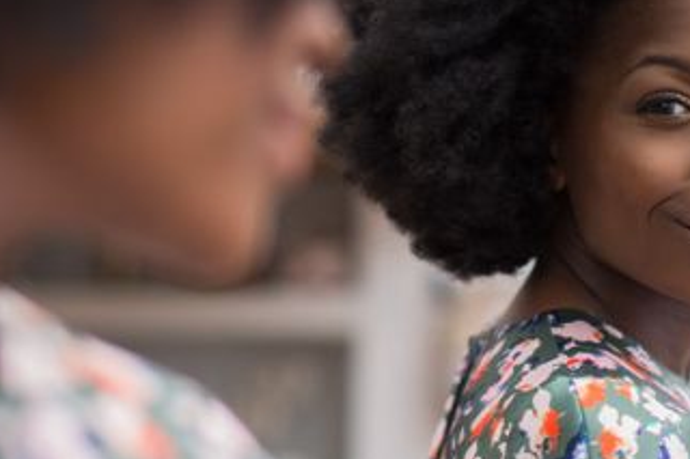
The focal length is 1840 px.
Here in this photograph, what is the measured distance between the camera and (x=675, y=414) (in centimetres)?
121

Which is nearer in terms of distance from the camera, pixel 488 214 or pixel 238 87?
pixel 238 87

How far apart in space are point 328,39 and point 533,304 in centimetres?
54

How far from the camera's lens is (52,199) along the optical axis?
2.49 feet

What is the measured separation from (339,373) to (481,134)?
8.60 ft

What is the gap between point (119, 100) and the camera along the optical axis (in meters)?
0.73

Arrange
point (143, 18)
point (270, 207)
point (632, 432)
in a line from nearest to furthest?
point (143, 18)
point (270, 207)
point (632, 432)

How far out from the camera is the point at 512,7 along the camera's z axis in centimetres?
131

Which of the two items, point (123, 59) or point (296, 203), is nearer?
point (123, 59)

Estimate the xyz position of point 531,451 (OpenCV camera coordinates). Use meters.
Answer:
(0.12, 0.14, 1.19)

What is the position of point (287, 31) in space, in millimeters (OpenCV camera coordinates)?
(-24, -83, 776)

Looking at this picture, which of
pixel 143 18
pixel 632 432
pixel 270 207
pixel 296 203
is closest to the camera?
pixel 143 18

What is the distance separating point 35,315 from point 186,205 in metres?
0.16

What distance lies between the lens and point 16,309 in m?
0.88

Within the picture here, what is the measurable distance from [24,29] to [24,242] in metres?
0.18

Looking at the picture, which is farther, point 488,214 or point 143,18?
point 488,214

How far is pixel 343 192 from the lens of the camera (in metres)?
3.98

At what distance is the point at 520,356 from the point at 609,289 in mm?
90

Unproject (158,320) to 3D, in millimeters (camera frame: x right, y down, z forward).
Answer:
(-394, 192, 3954)

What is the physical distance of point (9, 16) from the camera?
68cm

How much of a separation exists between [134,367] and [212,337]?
123 inches

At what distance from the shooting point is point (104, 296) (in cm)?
396

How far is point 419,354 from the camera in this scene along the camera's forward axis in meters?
3.86
